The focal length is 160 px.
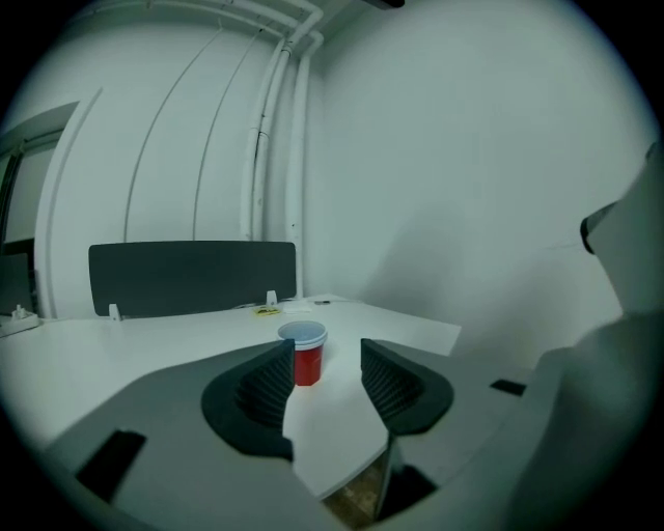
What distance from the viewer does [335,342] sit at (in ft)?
1.067

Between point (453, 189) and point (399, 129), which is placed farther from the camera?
point (399, 129)

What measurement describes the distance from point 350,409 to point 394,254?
1.798ft

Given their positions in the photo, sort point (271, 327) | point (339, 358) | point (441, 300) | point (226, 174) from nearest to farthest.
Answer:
point (339, 358)
point (271, 327)
point (441, 300)
point (226, 174)

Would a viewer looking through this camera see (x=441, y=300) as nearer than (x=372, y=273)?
Yes

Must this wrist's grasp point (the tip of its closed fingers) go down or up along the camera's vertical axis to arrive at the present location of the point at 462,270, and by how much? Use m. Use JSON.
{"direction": "up", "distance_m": 0.037}

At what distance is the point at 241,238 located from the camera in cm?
54.5

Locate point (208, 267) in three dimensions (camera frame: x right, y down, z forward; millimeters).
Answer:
(-421, 7, 448)

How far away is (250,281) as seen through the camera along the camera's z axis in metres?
0.541

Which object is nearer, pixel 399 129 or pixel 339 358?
pixel 339 358

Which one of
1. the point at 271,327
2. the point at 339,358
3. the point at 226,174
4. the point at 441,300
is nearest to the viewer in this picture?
the point at 339,358

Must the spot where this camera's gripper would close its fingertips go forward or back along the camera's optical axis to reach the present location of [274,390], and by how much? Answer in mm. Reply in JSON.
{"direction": "back", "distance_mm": 39}

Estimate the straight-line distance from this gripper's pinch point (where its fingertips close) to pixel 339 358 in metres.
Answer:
0.200

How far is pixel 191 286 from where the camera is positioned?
1.363 feet

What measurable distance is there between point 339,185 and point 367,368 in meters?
0.892

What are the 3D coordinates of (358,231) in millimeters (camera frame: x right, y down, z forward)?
(124, -160, 737)

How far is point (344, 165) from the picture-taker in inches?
30.79

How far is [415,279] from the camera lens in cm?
54.1

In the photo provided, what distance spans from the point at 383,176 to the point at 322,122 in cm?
72.1

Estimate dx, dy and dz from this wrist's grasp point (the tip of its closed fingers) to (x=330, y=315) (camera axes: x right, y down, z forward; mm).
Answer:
(-15, 111, 380)

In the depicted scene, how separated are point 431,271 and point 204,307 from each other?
802 millimetres

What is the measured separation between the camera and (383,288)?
64.7 cm

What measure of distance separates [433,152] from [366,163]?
319 millimetres

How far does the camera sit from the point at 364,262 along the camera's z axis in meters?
0.718

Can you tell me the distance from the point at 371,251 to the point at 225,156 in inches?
31.38

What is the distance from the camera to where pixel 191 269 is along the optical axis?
41.3 centimetres

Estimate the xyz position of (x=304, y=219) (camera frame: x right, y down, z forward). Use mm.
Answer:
(-153, -250, 828)
